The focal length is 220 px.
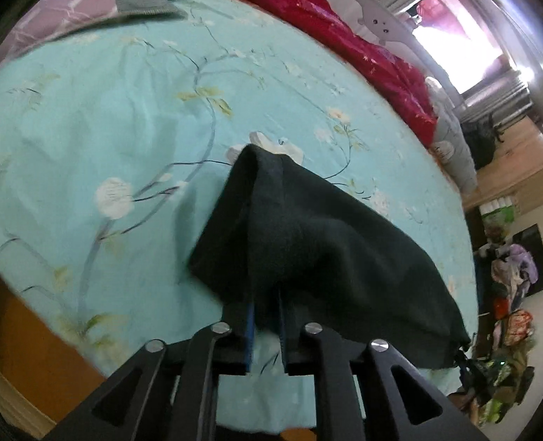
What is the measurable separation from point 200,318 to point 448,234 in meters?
0.787

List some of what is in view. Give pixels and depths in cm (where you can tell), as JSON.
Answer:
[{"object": "bed", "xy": [111, 135], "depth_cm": 14.2}, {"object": "dark pants", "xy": [325, 247]}, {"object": "bedsheet", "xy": [94, 118]}, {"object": "quilt", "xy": [374, 62], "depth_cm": 65.7}]

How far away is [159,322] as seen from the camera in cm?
12.0

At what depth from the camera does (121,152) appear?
14.3 centimetres

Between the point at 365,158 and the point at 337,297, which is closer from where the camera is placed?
the point at 337,297

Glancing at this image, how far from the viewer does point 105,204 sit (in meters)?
0.125

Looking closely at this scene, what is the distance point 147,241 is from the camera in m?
0.135

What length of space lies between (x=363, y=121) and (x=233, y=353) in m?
0.513

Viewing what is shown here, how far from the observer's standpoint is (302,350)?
2.69 inches

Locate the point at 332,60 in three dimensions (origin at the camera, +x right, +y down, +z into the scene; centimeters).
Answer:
(21.0, -55.1, 56.7)

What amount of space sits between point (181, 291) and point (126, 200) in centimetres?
8.0

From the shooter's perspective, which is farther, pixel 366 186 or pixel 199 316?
pixel 366 186

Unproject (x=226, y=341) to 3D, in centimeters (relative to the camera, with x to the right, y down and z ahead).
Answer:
(-1.7, 4.6, 7.1)

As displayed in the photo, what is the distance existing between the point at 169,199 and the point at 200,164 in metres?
0.045

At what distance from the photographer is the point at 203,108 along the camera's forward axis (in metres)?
0.207

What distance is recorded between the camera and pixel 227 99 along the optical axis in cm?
23.2

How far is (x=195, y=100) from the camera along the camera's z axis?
206 mm

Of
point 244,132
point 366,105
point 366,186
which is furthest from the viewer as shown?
point 366,105
